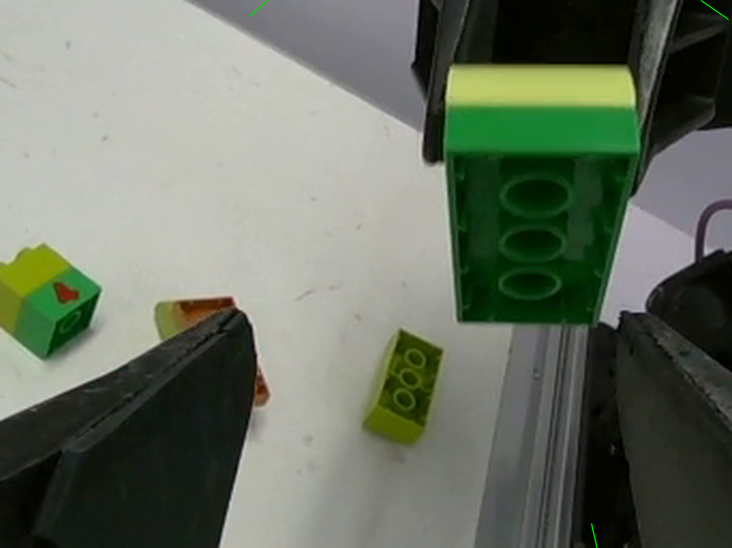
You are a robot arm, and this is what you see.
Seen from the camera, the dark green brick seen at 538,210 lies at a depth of 14.9 centimetres.
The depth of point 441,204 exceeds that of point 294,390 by 17.4 centimetres.
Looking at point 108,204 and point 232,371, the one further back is point 108,204.
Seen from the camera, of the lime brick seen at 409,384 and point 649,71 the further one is the lime brick seen at 409,384.
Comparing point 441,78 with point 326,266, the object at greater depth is point 326,266.
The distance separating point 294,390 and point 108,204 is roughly 15.8 centimetres.
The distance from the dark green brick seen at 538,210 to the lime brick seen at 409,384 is 35.8 centimetres.
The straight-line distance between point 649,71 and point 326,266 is 40.2 centimetres.
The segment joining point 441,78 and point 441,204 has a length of 48.5 centimetres.
